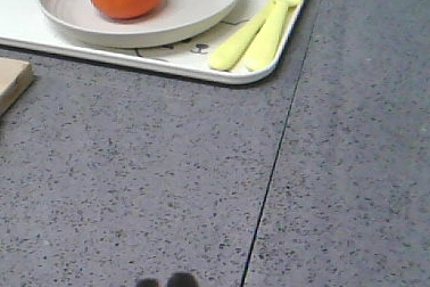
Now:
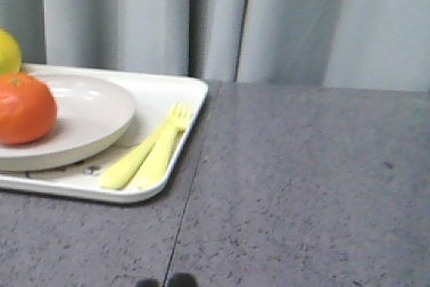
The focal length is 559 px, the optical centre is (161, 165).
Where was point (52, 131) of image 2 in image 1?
[160, 5]
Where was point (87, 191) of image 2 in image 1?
[195, 71]
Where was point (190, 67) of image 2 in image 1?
out of view
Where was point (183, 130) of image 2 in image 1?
[295, 6]
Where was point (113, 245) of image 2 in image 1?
[223, 126]
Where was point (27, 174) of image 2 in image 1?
[137, 51]
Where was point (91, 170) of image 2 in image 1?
[199, 48]
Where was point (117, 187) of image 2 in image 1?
[226, 68]
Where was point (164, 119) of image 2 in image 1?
out of view
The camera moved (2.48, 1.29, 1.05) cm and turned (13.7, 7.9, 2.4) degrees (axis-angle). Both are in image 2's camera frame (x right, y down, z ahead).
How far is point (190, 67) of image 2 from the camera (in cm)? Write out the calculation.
In image 1: out of view, so can't triangulate
Depth by eye ≈ 74.4 cm
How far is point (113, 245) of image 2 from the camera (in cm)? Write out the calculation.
In image 1: (223, 126)
Lens distortion: small
Without the rotation = (223, 126) rotated by (-13.7, -7.9, -2.4) degrees = (147, 260)
Shift in x = 147 − 113 = 34 px
Pixels from centre = 147 − 161 = -14 px
Depth = (focal length × move right − pixels from centre × move ahead) / shift = (559 × 2.48 − (-14) × 1.05) / 34 = (1386.32 − (-14.7)) / 34 = 1401.02 / 34 = 41.2 cm
